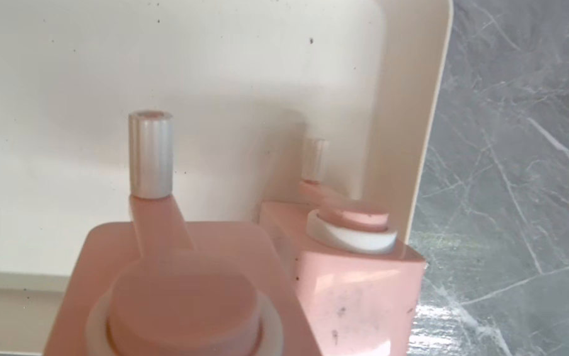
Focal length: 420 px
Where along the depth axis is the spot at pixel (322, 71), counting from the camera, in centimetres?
23.2 cm

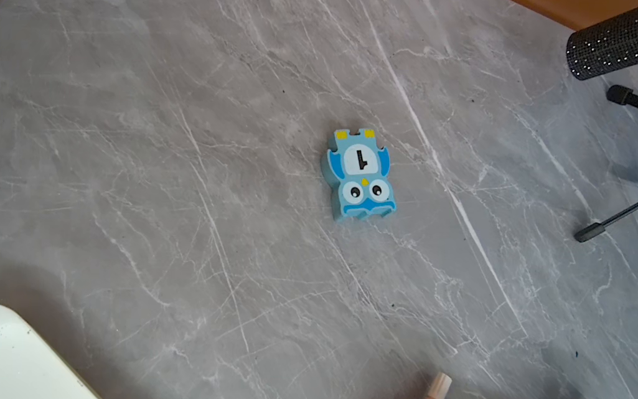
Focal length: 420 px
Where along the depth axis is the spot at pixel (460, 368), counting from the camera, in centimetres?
34.0 cm

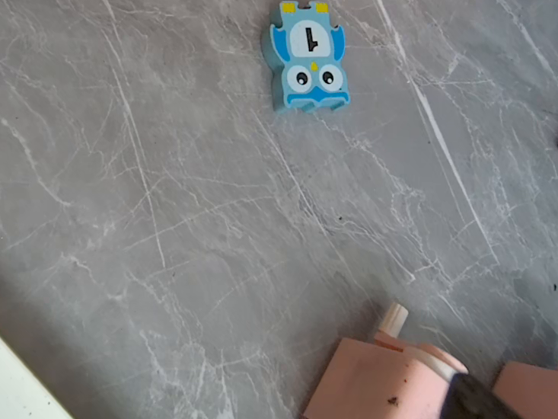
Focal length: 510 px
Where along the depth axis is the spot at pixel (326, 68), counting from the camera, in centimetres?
34.1 cm

